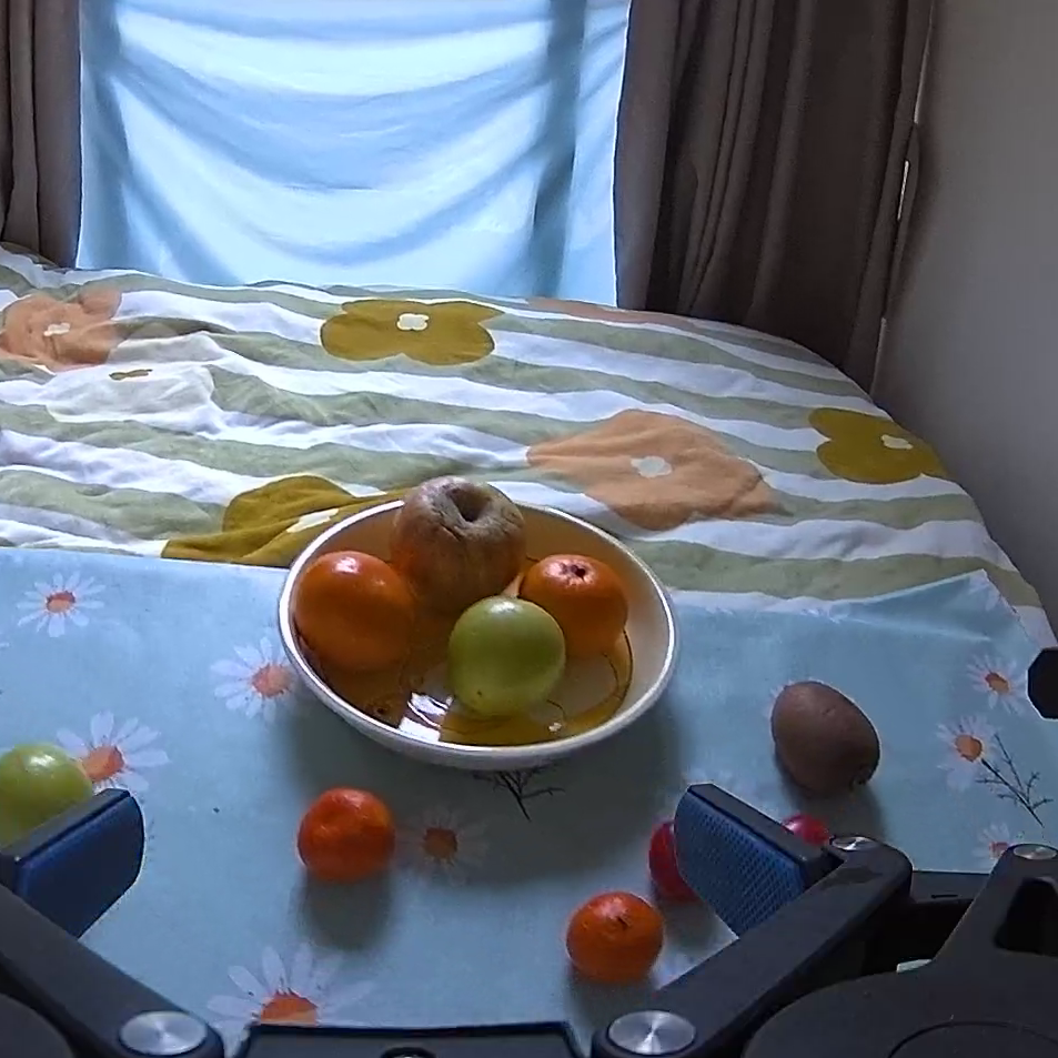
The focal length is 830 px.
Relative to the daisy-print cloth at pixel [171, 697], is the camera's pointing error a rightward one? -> yes
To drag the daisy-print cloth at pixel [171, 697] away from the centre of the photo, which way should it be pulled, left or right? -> left
